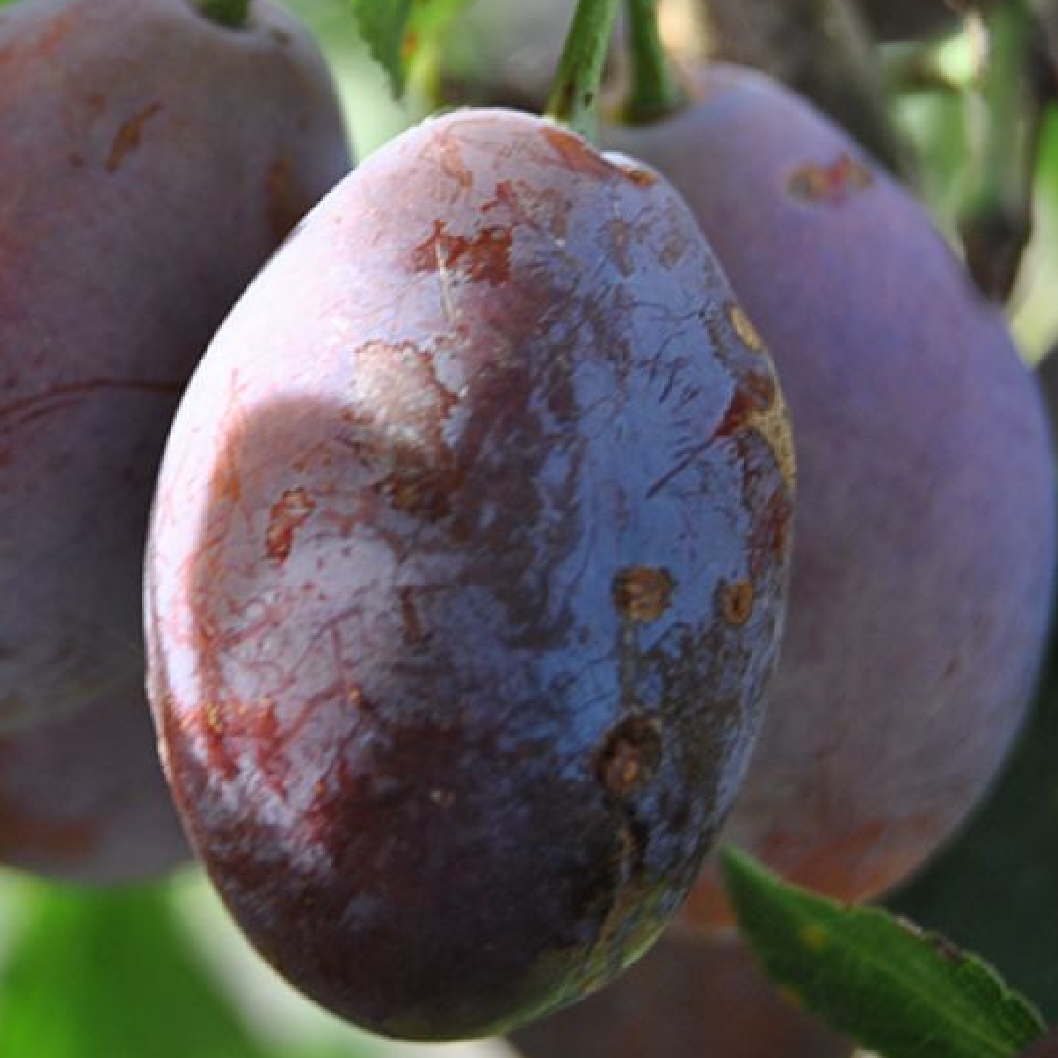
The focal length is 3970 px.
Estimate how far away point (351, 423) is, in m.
0.197
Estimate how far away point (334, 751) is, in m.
0.194
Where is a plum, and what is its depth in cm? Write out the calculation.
Location: (466, 577)
Opposite edges: (412, 1037), (529, 117)
Span in the image = sqrt((529 - 412)^2 + (1037 - 117)^2) = 927 px
Actual span: about 4.6 cm
Depth = focal length * actual span / span in the image = 3970 * 4.6 / 927 = 19.7 cm
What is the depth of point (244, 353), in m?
0.204
